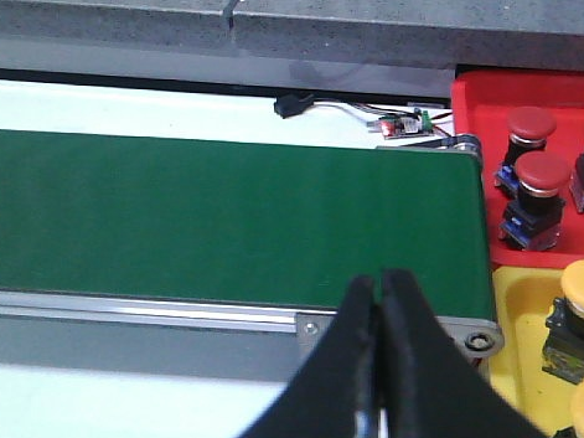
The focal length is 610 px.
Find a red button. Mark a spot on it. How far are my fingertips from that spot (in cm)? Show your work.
Where the fingertips would meet: pixel (389, 322), depth ~ 11.7 cm
Red button: pixel (528, 122), depth ~ 46.4 cm
Ahead = object depth - fingertip depth = 46.4 - 11.7 = 34.7 cm
Right of the fingertips ~ 11.4 cm
Down from the fingertips ~ -5.6 cm
Distance = sqrt(ahead**2 + right**2 + down**2) = sqrt(34.7**2 + 11.4**2 + (-5.6)**2) = 37.0 cm
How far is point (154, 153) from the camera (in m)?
0.442
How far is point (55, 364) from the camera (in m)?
0.389
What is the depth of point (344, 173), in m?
0.429
